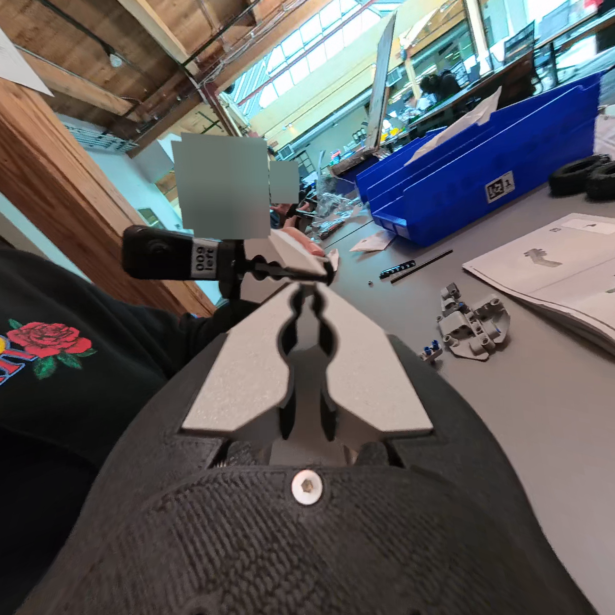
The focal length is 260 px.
depth of pixel (435,267)
Give it in m. Reply in plain English.
About 0.36 m from the camera.
how far away is pixel (247,62) from pixel (14,229)
Give it in m. Reply in plain English.
Just about 4.03 m.
Please verify whether the lens is less than 3.3 m from pixel (436,42).
No
Which has more distance from the camera: pixel (14,229) or pixel (247,62)? Reply in plain English.
It's pixel (247,62).
